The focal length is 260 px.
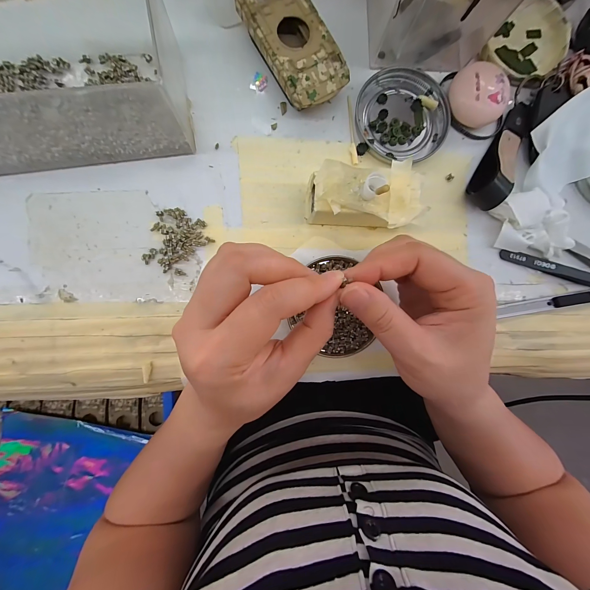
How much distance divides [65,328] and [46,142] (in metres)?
0.137

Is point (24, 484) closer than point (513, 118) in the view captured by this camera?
No

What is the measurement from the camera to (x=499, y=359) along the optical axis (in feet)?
0.758

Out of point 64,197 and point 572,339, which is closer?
point 64,197

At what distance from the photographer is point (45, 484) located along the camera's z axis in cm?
45.2

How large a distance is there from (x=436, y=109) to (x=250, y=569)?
36.5 centimetres

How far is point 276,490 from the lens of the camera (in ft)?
0.659

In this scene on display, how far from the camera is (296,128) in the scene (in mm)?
220

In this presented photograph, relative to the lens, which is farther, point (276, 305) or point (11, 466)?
point (11, 466)

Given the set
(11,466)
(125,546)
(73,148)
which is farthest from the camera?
(11,466)

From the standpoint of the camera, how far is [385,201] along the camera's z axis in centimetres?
19.1

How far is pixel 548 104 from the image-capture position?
0.715ft

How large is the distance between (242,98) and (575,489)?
1.488 ft

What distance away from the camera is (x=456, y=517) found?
17.7 centimetres

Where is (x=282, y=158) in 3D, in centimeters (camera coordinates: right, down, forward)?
(-1.1, -11.4, 21.9)

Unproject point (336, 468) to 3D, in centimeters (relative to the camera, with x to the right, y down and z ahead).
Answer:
(3.5, 14.6, 22.0)

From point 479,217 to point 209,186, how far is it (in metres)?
0.233

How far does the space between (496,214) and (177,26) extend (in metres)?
0.306

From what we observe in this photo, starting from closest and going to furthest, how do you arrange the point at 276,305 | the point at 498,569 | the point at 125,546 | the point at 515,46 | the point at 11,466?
1. the point at 276,305
2. the point at 498,569
3. the point at 125,546
4. the point at 515,46
5. the point at 11,466

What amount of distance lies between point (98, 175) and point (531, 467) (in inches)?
17.11

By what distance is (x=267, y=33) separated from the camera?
7.69 inches

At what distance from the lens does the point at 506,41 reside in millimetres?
236

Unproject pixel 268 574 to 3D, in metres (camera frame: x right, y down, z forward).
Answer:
(-0.015, 0.162, 0.152)
